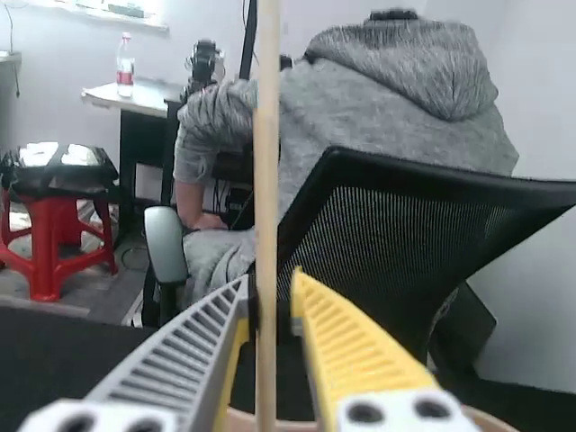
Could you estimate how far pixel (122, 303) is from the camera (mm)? Roughly 1545 mm.
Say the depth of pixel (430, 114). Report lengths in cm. Roughly 72.0 cm.
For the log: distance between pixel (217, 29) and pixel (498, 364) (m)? Roughly 1.867 m.
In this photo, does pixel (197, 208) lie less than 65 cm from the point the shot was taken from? No.
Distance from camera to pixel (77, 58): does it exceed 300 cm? No.
